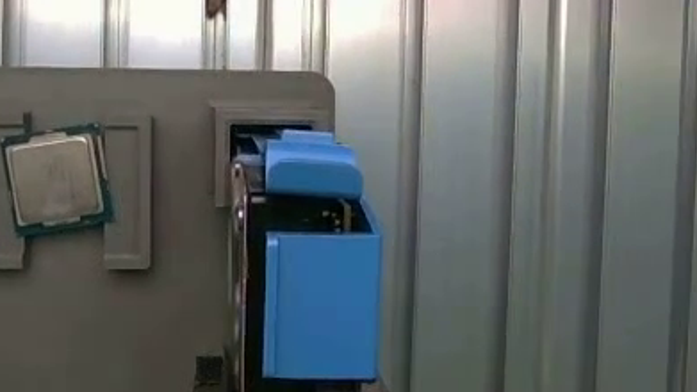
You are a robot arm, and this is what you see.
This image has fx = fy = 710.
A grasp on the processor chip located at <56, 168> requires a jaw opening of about 36 millimetres.
